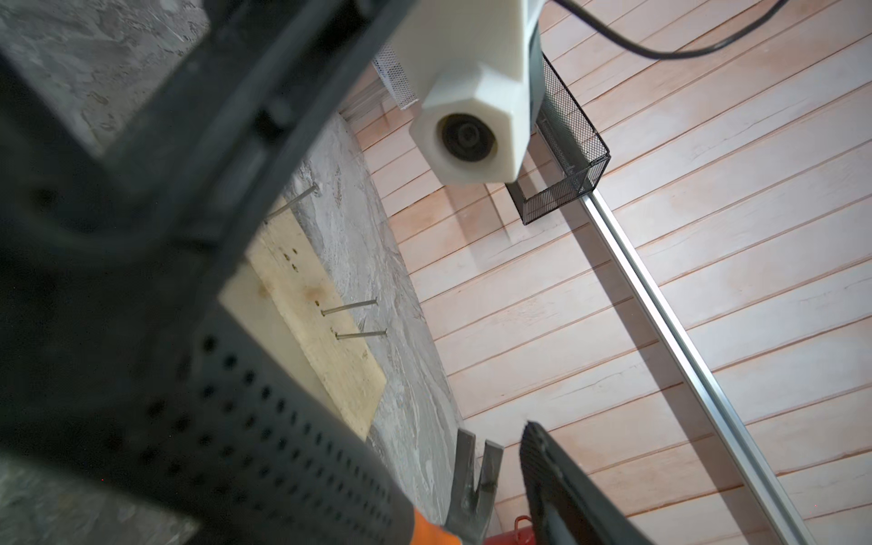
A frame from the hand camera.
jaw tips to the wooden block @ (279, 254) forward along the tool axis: 14.7 cm
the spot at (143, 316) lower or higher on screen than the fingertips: higher
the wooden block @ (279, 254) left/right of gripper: left
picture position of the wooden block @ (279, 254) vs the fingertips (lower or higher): higher
